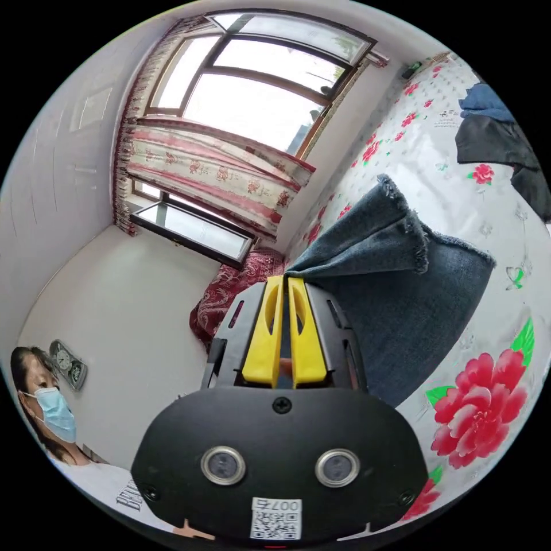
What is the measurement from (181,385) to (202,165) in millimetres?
2096

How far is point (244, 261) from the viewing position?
173.3 cm

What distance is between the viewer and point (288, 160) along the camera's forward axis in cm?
120.7

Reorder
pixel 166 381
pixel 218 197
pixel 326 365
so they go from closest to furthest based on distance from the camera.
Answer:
1. pixel 326 365
2. pixel 166 381
3. pixel 218 197

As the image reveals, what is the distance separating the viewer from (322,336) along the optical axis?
0.240 ft

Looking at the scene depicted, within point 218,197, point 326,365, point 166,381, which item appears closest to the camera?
point 326,365

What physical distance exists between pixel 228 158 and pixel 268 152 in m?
0.404

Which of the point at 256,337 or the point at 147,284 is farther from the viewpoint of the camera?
the point at 147,284

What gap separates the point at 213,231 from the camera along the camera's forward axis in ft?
6.287

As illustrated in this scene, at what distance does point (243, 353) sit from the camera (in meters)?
0.068

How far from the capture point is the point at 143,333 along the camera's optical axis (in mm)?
1201

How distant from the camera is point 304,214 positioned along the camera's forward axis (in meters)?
1.622

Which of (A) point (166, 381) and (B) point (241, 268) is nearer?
(A) point (166, 381)

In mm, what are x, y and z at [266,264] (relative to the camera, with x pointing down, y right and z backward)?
(-187, -112, -1772)

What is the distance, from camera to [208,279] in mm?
1956

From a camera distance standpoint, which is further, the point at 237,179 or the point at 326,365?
the point at 237,179

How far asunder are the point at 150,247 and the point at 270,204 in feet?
5.798

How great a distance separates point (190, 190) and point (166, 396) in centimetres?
198.8

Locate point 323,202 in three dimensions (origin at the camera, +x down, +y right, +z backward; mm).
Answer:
(-723, 438, -1353)

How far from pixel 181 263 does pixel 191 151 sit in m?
1.370

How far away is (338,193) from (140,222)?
6.611 feet

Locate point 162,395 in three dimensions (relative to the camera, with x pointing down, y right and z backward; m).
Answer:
(0.972, -0.969, -0.951)

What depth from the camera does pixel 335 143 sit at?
1084mm
